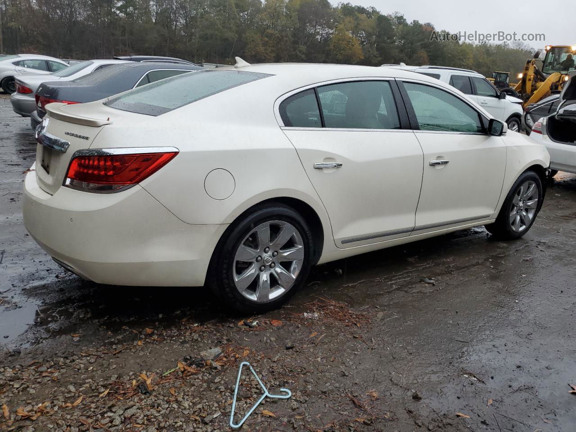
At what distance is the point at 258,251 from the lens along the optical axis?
3.33 m

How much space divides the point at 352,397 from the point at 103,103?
2628 mm

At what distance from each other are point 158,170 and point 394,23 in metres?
81.5

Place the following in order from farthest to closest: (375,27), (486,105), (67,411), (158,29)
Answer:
(375,27) > (158,29) > (486,105) > (67,411)

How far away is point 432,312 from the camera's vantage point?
371cm

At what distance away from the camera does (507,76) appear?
22.0 m

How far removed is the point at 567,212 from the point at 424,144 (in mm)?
3916

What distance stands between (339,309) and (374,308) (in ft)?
0.85

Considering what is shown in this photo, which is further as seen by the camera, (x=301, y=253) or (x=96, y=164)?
(x=301, y=253)

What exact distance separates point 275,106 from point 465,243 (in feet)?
9.50

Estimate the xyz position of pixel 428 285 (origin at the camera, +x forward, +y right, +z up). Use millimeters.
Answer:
(4191, 1142, -568)

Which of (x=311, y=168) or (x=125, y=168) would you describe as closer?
(x=125, y=168)

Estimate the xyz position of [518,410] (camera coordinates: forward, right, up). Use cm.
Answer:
(269, 120, -101)

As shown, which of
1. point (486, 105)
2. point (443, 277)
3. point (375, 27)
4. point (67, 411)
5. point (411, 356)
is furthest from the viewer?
point (375, 27)

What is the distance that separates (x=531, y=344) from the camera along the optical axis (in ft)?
11.0

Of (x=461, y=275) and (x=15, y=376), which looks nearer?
(x=15, y=376)

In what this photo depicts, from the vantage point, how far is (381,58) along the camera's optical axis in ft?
239

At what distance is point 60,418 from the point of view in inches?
94.7

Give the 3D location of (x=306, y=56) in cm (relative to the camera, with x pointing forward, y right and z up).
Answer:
(6662, 235, 2053)

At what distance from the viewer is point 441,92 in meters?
4.50

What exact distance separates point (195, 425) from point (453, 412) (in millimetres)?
1296

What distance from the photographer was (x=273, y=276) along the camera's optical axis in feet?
11.4

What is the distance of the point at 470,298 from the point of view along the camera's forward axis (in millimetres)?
4000
